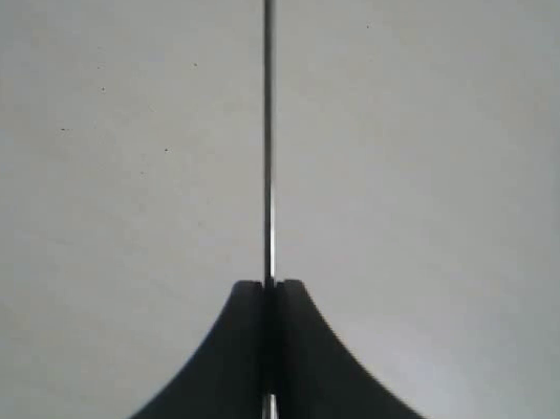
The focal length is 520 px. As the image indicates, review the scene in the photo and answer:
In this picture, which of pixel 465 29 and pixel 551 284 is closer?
pixel 465 29

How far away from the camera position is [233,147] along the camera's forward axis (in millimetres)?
280

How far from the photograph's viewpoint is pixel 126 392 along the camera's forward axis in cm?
24.2

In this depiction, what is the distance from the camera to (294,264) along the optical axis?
29.7 cm

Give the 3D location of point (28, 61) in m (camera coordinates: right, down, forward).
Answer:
(-0.112, -0.066, 0.225)

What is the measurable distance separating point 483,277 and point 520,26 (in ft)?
0.71

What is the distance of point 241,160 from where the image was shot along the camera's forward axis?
0.925 ft

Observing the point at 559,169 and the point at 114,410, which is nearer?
the point at 114,410

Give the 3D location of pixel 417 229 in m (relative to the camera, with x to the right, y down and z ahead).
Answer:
(0.093, 0.013, 0.354)

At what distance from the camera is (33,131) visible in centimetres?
22.5

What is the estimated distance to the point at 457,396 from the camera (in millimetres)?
364

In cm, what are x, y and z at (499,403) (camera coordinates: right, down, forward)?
(15.7, 13.8, 38.8)

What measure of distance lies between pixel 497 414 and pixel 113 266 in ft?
0.98

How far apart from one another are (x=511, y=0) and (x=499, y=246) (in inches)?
8.19

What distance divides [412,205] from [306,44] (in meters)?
0.13

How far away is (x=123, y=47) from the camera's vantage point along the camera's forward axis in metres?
0.25

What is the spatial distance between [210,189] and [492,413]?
10.49 inches

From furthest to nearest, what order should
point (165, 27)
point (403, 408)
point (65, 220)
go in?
point (165, 27) > point (65, 220) > point (403, 408)

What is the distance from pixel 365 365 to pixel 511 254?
0.536 ft

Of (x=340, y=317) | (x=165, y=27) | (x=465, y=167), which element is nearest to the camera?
(x=165, y=27)

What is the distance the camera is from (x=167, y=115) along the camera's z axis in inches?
10.23

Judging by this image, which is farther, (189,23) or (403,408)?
(189,23)

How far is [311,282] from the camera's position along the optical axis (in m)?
0.30
